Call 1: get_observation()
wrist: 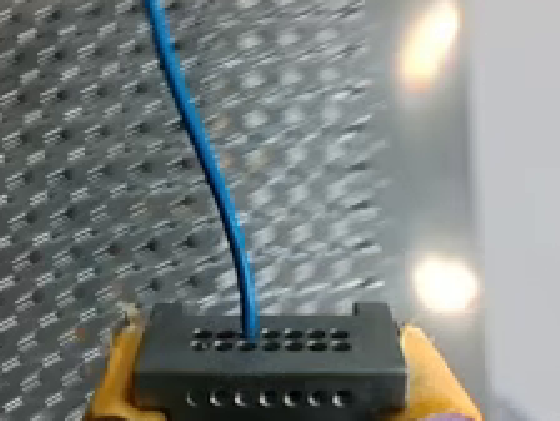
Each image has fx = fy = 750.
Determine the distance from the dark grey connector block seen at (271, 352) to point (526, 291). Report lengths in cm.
about 31.0 centimetres
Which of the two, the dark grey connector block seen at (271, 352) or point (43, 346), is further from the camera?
point (43, 346)
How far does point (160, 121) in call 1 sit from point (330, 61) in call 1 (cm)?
about 9.2 centimetres
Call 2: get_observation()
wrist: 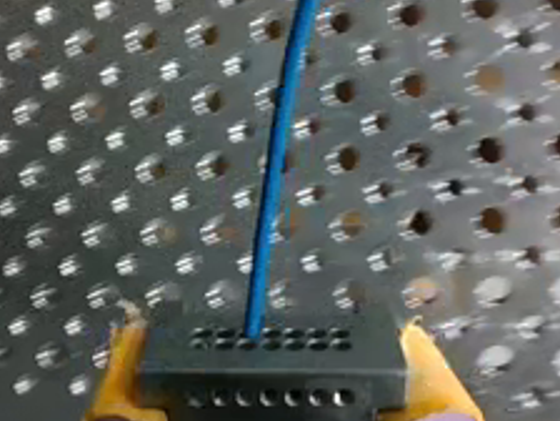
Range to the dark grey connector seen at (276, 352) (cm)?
about 11.4 centimetres
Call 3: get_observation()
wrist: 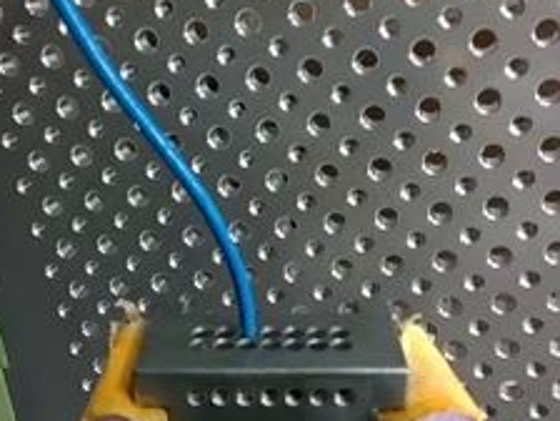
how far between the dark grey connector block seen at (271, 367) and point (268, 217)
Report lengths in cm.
about 19.3 centimetres
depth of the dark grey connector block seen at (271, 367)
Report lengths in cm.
about 11.0 centimetres
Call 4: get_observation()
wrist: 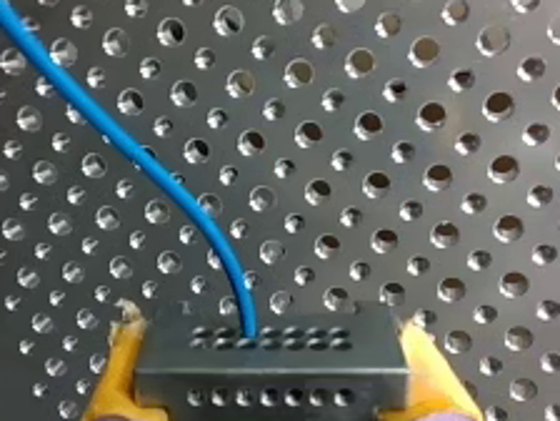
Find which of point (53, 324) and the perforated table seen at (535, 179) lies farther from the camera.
point (53, 324)
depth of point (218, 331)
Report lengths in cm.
about 12.1 centimetres
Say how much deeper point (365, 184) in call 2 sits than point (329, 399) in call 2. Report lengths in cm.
about 11.0 centimetres
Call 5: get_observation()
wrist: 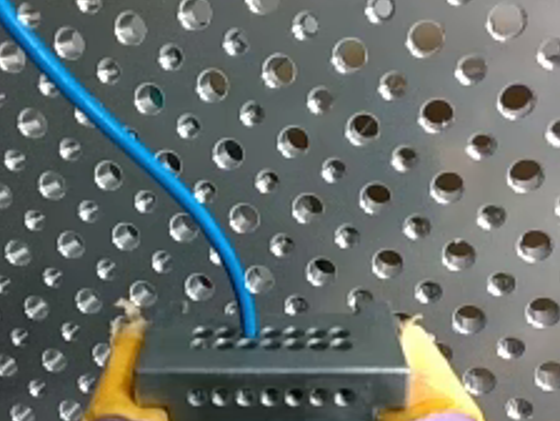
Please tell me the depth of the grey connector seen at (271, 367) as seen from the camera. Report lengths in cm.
about 10.5 centimetres
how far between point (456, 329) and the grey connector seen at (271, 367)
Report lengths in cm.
about 12.8 centimetres
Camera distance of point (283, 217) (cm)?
about 22.3 centimetres
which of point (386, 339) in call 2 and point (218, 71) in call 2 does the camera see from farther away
point (218, 71) in call 2
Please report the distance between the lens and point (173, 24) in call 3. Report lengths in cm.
about 28.1 centimetres
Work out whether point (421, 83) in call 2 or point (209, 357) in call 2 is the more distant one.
point (421, 83) in call 2
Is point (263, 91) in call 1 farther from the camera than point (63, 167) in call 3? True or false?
true
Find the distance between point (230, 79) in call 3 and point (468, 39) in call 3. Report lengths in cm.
about 8.6 centimetres
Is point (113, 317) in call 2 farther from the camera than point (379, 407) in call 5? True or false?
true
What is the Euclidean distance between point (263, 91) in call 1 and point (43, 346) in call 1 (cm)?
about 17.0 centimetres
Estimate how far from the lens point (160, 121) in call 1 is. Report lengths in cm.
about 38.3 centimetres
